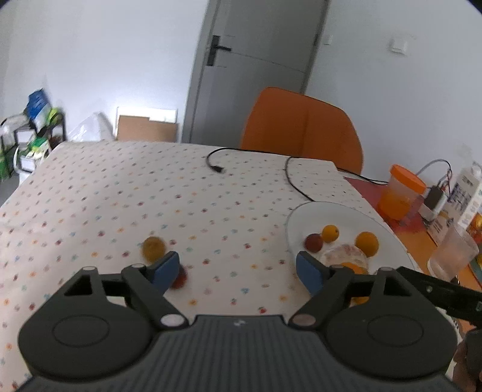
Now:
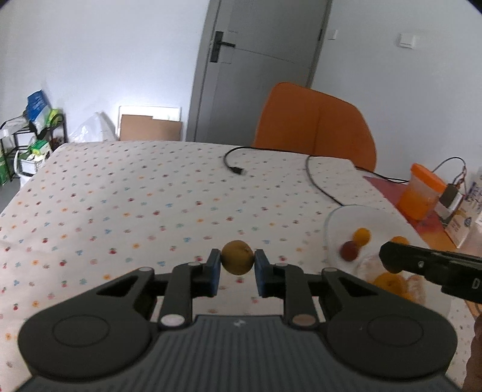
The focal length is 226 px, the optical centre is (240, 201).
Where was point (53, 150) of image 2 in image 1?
[52, 148]
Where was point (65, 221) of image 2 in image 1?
[62, 208]
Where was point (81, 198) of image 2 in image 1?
[77, 190]
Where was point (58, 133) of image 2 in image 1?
[57, 131]
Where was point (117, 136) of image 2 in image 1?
[115, 135]
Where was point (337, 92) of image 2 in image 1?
[330, 96]
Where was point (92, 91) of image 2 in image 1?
[91, 91]
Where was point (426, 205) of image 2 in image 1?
[405, 206]
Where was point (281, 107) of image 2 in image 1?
[267, 111]
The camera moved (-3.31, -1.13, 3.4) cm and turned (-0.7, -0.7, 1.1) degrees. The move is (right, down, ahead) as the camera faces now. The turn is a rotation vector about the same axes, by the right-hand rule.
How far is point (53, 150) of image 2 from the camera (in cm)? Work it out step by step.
In image 1: (52, 148)
Lens distortion: too large to triangulate
Estimated depth: about 114.6 cm
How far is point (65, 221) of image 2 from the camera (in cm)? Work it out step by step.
In image 1: (62, 208)
Lens distortion: too large to triangulate
Estimated depth: about 20.7 cm
